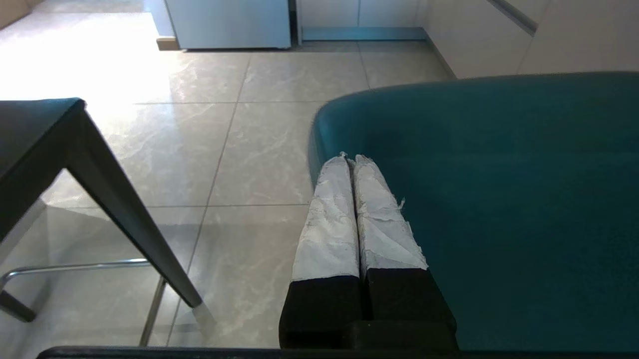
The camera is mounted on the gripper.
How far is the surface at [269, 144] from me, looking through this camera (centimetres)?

124.2 centimetres

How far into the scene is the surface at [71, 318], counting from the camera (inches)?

29.9 inches

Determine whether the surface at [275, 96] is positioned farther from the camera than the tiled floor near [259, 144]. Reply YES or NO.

YES

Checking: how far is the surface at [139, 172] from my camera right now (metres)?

1.128 metres

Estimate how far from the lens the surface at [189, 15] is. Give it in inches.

65.5 inches

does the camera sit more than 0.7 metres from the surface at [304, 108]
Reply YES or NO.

YES

